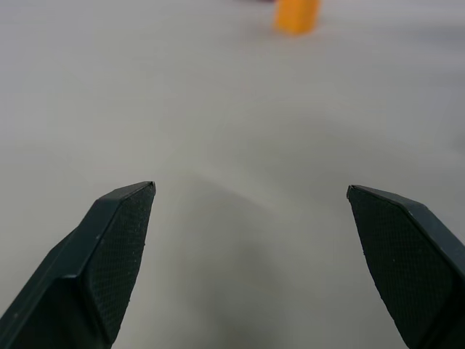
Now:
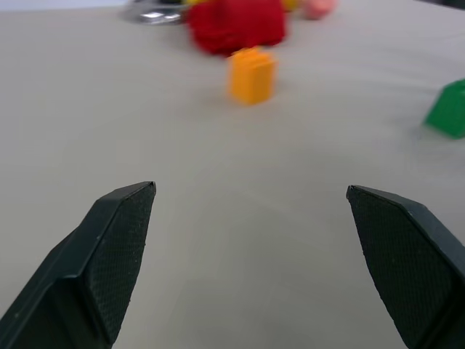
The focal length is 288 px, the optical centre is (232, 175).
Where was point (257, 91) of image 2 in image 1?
[298, 27]
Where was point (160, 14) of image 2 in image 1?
out of view
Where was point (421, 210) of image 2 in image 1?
on the gripper
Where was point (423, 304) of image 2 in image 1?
on the gripper
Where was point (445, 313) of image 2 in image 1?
on the gripper
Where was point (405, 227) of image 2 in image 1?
on the gripper
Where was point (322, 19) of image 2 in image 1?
out of view
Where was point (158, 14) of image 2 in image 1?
out of view
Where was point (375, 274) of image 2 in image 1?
on the gripper
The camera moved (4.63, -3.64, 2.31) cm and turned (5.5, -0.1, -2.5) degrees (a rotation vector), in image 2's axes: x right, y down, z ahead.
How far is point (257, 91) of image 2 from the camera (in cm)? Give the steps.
Same point in image 1: (298, 27)
Lens distortion: small
Without the rotation = (298, 27) rotated by (-5.5, 0.1, 2.5) degrees = (301, 63)
Shift in x = 301 − 257 = 44 px
Pixels from centre = 301 − 232 = 69 px
Depth = (focal length × move right − pixels from centre × move ahead) ÷ shift = (288 × 4.63 − 69 × 2.31) ÷ 44 = (1333.44 − 159.39) ÷ 44 = 1174.05 ÷ 44 = 26.7 cm
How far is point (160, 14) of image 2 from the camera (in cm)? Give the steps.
Same point in image 1: out of view, so can't triangulate
Depth ≈ 48.0 cm
